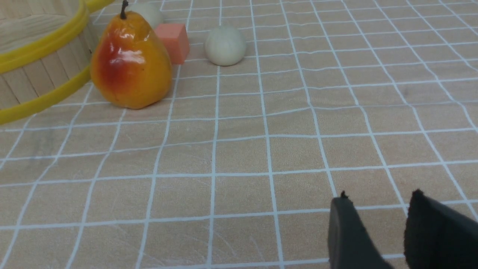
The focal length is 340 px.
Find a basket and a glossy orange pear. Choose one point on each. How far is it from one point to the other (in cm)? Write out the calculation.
Basket: at (49, 36), depth ≈ 35.0 cm
Glossy orange pear: at (130, 68), depth ≈ 32.2 cm
Offset across the image ≈ 10.1 cm
Depth offset = 35.0 − 32.2 = 2.8 cm
Straight-line distance = √(offset across the image² + depth offset²) = √(10.1² + 2.8²) = 10.5 cm
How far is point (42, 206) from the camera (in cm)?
27.7
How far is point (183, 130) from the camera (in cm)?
33.4
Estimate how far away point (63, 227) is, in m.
0.262
